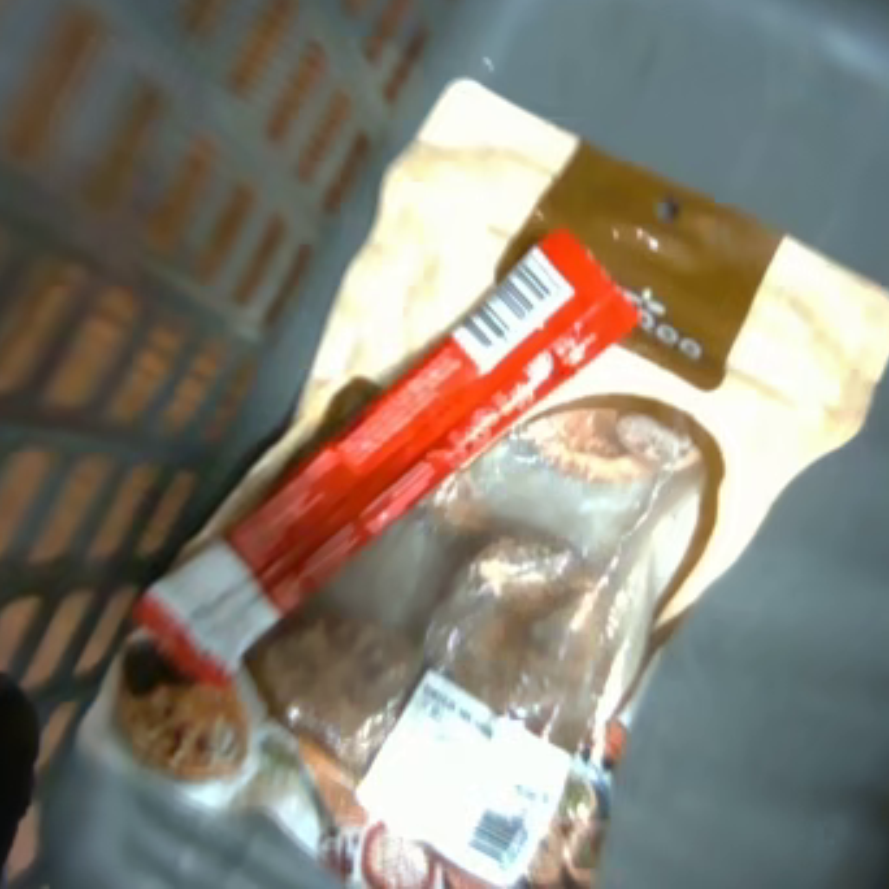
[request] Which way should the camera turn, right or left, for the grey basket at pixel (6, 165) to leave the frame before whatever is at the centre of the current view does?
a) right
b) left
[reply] a
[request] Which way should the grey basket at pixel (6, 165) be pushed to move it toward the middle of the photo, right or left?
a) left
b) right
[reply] b
